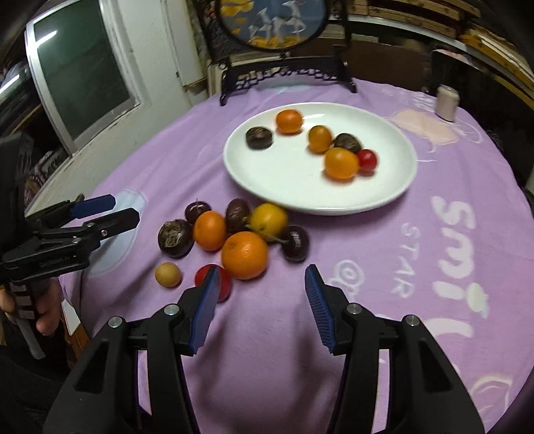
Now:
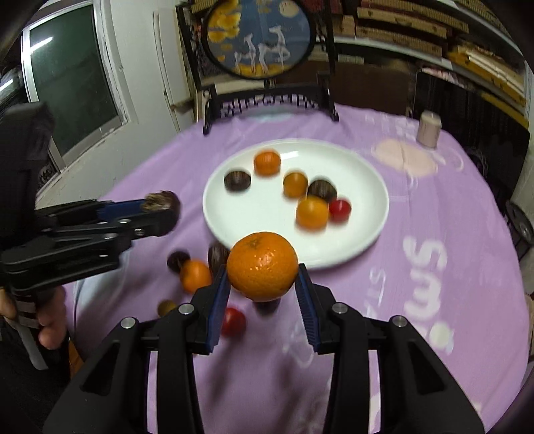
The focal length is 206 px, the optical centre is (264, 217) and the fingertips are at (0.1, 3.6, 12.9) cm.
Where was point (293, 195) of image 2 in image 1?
[318, 150]
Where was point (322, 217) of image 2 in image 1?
[350, 167]
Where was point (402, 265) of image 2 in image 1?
[433, 222]
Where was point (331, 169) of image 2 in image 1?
[355, 128]
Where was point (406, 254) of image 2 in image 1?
[436, 212]
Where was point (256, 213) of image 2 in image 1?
[281, 165]
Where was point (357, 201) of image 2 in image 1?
[384, 157]
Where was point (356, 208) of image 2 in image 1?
[383, 160]
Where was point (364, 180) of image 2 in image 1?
[390, 138]
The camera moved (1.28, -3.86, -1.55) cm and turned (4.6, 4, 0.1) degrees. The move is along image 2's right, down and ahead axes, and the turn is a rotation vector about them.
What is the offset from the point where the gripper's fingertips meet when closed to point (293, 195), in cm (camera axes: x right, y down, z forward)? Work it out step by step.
In image 1: (318, 150)
Lens distortion: too large to triangulate
Estimated depth ~ 28.4 cm
Right of the camera = (x - centre x) * depth / focal length = (293 - 264) * 28.4 / 206 = 4.0 cm
Down from the camera = (y - centre y) * depth / focal length = (195 - 217) * 28.4 / 206 = -3.0 cm
From the fingertips = (right, down, depth) - fingertips = (4.0, -3.0, 28.4) - (0.1, 3.6, 12.9) = (3.9, -6.6, 15.5) cm
Between the fingers? no
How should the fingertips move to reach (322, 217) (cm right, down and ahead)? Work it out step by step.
In image 1: (350, 167)
Lens distortion: too large to triangulate
Estimated depth ~ 22.8 cm
Right of the camera ~ 6.6 cm
Down from the camera ~ 0.0 cm
From the fingertips = (right, down, depth) - fingertips = (6.6, 0.0, 22.8) - (0.1, 3.6, 12.9) = (6.5, -3.6, 9.9) cm
Between the fingers? no
